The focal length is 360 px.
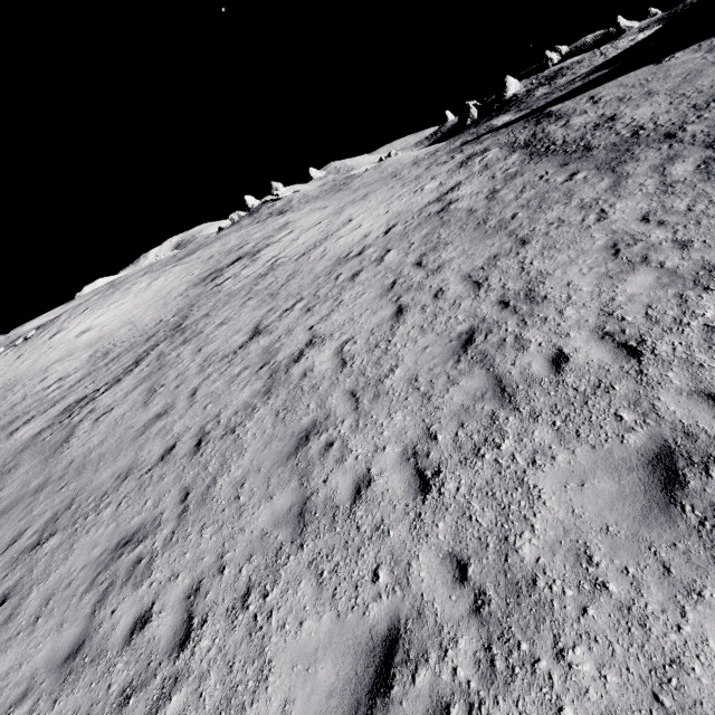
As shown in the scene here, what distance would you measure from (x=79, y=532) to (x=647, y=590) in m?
10.3

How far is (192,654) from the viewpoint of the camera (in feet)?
16.4

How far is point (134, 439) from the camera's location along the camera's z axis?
1028cm

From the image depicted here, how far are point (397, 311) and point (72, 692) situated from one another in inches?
374

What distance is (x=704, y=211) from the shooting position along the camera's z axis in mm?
8031

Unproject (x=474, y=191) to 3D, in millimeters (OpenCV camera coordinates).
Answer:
(5046, -7171, 15453)

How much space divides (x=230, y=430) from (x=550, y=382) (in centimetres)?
707

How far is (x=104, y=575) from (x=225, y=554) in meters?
2.74

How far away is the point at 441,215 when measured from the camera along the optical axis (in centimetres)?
1470

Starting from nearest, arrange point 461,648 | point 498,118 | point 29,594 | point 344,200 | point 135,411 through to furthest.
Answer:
point 461,648
point 29,594
point 135,411
point 344,200
point 498,118

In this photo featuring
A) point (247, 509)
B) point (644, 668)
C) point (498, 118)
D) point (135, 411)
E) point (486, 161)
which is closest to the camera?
point (644, 668)

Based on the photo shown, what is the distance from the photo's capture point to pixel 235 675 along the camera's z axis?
4.56m

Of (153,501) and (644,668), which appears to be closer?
(644,668)

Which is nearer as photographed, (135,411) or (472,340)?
(472,340)

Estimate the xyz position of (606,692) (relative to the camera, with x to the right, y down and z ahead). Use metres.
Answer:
(2.27, 3.05, 3.26)

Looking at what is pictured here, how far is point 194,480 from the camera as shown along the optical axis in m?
7.84

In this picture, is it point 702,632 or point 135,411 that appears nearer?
point 702,632

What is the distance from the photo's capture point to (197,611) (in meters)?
5.45

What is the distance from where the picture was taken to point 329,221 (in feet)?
73.9

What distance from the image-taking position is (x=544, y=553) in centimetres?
426

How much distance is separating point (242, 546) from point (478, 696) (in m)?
3.99

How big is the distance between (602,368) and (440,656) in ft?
16.0

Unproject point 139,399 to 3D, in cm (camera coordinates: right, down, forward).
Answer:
(-753, 144, 1233)
